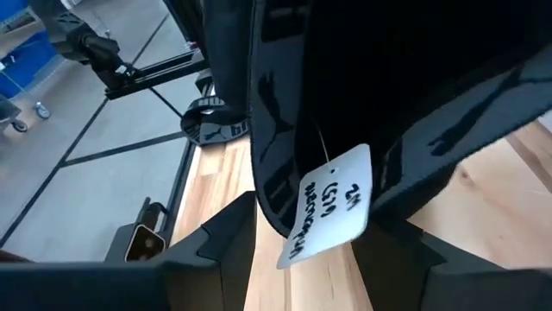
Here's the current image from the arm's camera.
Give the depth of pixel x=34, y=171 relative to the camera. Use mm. 2239 mm
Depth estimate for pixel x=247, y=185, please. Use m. 0.338 m
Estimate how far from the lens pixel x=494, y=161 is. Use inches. 10.2 in
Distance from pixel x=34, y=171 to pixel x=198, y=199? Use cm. 265.2 cm
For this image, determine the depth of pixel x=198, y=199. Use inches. 13.7 in
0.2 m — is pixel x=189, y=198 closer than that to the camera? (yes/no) no
